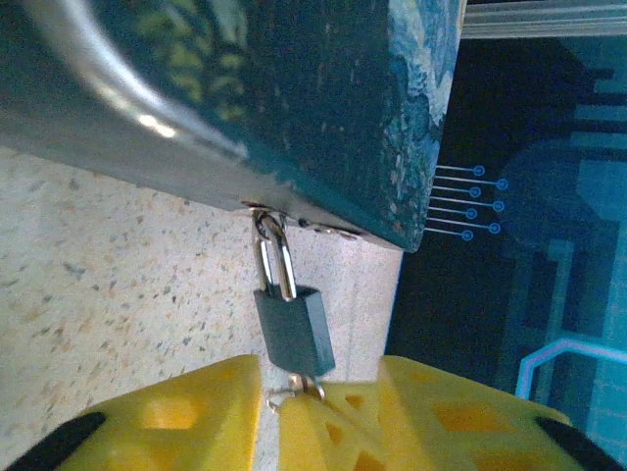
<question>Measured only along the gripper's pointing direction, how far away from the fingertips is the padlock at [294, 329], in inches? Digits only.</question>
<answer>0.6</answer>
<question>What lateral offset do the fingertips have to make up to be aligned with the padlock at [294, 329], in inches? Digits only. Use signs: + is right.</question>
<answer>-0.3</answer>
